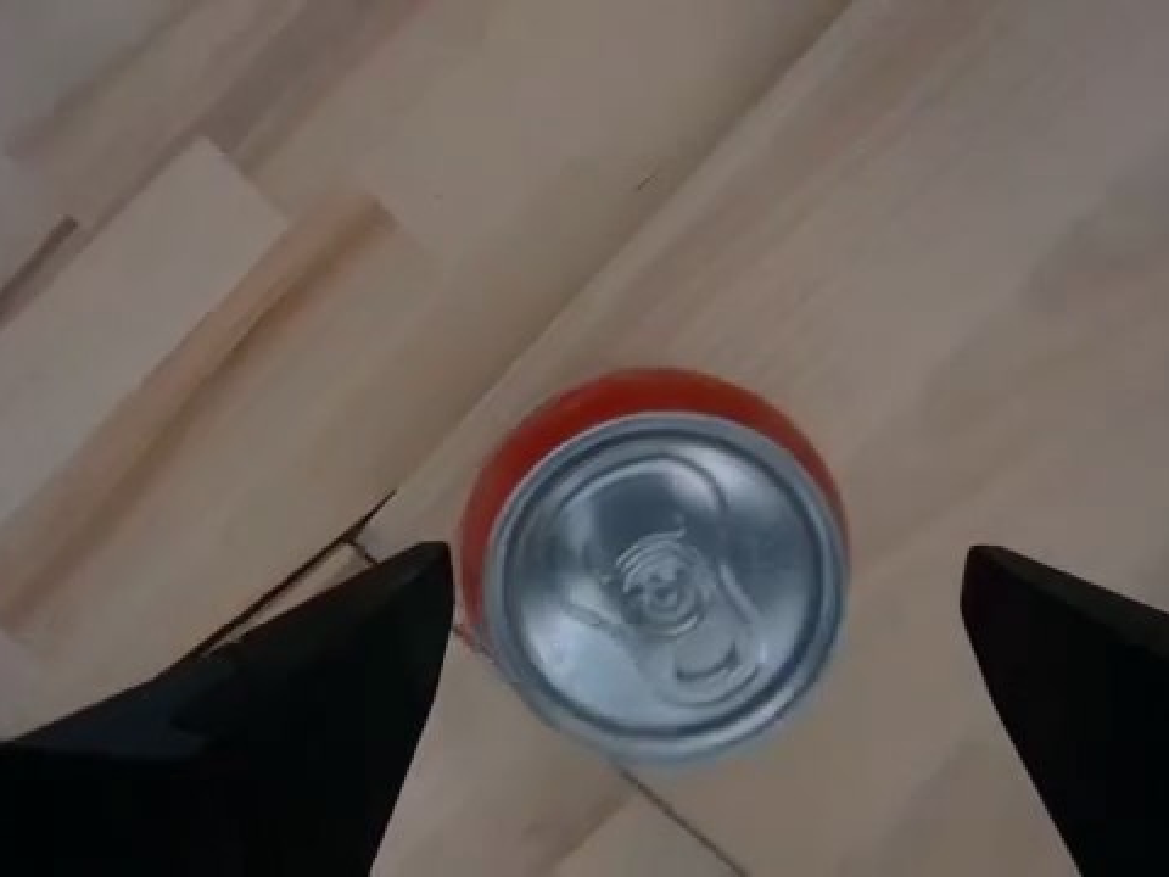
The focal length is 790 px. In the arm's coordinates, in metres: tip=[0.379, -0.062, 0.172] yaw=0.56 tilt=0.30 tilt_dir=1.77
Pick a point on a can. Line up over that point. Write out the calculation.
Can: pixel (663, 573)
Where the gripper would land: (705, 569)
Offset right in the picture: about -0.006 m
Offset up in the picture: about -0.001 m
Picture right, in the arm's axes = (cos(yaw), sin(yaw)) = (cos(0.56), sin(0.56)) = (0.847, 0.531)
Picture up, in the arm's axes = (-sin(yaw), cos(yaw)) = (-0.531, 0.847)
Move = offset right * picture right + offset up * picture up = -0.006 * (0.847, 0.531) + (-0.001) * (-0.531, 0.847) = (-0.005, -0.004) m
New position = tip + move = (0.379, -0.062) + (-0.005, -0.004) = (0.374, -0.066) m
Length of the move = sqrt((-0.005)^2 + (-0.004)^2) = 0.006 m
Lined up already (within 0.02 m)? 0.006 < 0.02, so yes
